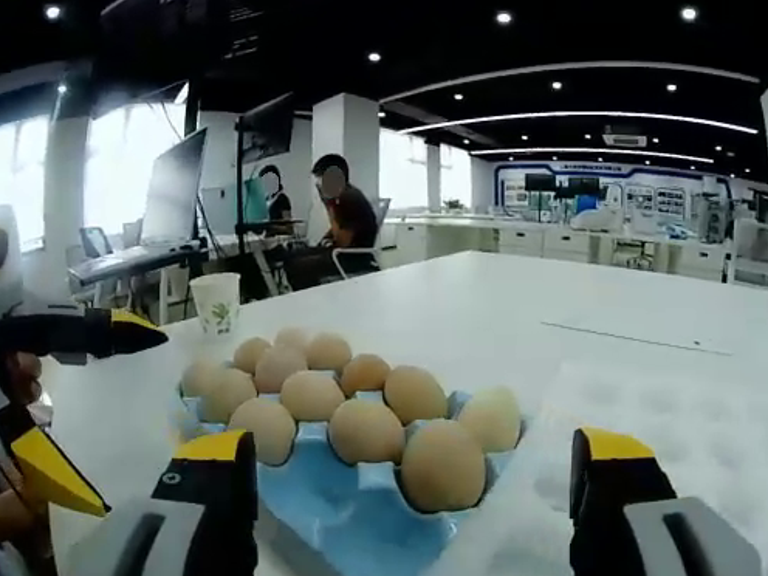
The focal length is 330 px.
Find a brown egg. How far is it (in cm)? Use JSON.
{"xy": [412, 394], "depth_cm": 19.1}
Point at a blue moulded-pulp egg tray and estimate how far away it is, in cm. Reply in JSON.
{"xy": [347, 511], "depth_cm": 12.1}
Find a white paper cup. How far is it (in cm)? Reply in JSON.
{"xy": [216, 293], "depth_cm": 34.5}
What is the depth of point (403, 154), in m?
5.581
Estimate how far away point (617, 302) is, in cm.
50.5
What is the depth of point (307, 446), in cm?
15.1
